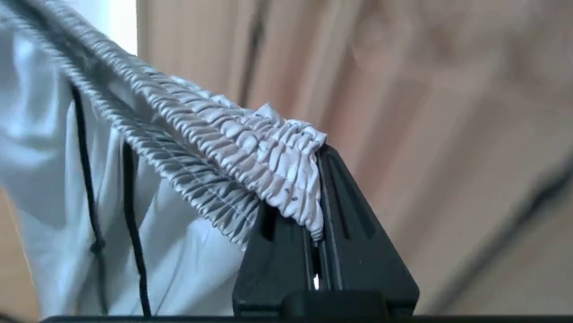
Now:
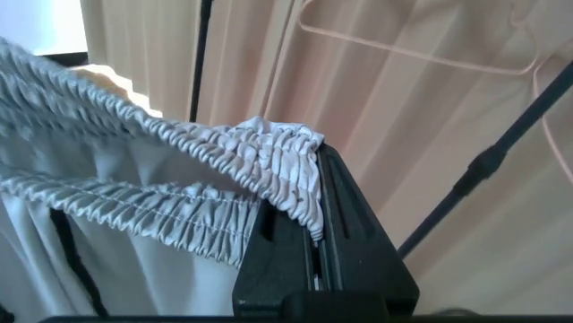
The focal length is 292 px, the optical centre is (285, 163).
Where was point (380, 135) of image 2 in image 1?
[421, 168]
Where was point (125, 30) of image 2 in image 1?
[172, 69]
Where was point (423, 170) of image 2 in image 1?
[467, 205]
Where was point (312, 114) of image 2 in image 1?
[349, 147]
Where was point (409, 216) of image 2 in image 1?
[453, 253]
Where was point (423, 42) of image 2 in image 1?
[465, 77]
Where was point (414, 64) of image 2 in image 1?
[457, 97]
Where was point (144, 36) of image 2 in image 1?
[189, 75]
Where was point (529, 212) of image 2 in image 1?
out of view
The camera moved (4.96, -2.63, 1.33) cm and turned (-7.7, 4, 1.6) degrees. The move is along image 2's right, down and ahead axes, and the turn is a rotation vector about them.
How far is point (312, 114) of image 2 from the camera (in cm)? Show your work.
In image 1: (349, 147)
Lens distortion: small
Corrected for the turn = (349, 147) rotated by (7.7, -4, -1.6) degrees = (328, 106)
Shift in x = 328 - 312 = 16 px
Pixels from centre = 328 - 285 = 43 px
Depth = (focal length * move right - pixels from centre * move ahead) / shift = (292 * 4.96 - 43 * 1.33) / 16 = (1448.32 - 57.19) / 16 = 1391.13 / 16 = 86.9 cm
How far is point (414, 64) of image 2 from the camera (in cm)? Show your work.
In image 1: (457, 97)
Lens distortion: small
Corrected for the turn = (457, 97) rotated by (7.7, -4, -1.6) degrees = (434, 53)
Shift in x = 434 - 414 = 20 px
Pixels from centre = 434 - 285 = 149 px
Depth = (focal length * move right - pixels from centre * move ahead) / shift = (292 * 4.96 - 149 * 1.33) / 20 = (1448.32 - 198.17) / 20 = 1250.15 / 20 = 62.5 cm
